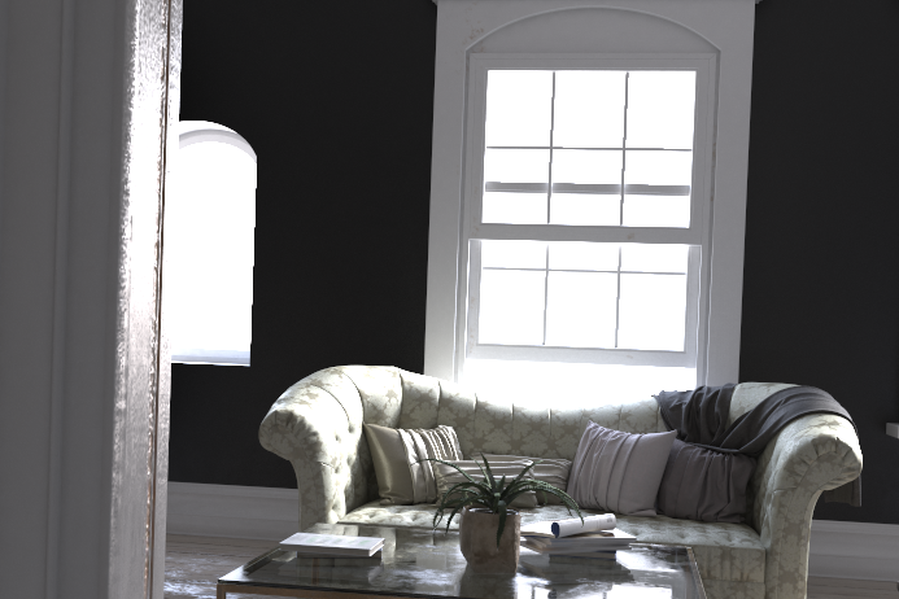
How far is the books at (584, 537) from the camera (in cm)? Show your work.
Opposite edges: (536, 537), (636, 537)
True span: about 35.4 cm
Apparent span = 636 - 536 = 100 px
Focal length: about 1150 px
Depth = focal length * true span / apparent span = 1150 * 35.4 / 100 = 407.1 cm
